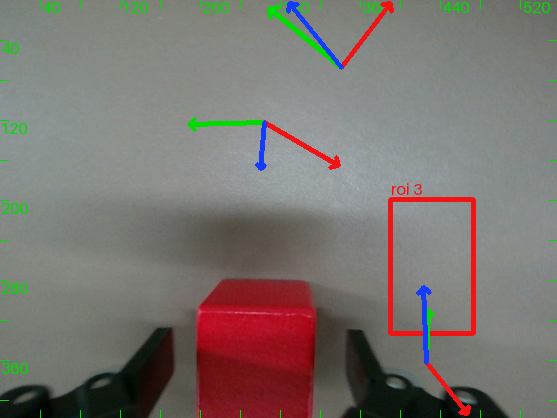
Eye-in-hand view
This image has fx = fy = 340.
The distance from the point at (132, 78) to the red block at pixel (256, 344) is 15.0 centimetres.
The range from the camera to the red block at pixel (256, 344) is 13.8 centimetres.
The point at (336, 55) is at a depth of 17.8 centimetres.
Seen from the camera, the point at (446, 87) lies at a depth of 17.8 centimetres.
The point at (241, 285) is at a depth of 17.2 centimetres.
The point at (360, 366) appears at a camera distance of 12.3 centimetres.
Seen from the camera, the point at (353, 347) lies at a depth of 13.6 centimetres.
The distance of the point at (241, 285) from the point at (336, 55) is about 13.0 centimetres.
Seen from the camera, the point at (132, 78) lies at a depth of 18.0 centimetres.
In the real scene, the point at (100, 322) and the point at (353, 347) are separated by 13.9 centimetres, point to point.
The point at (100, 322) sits 18.6 centimetres from the camera.
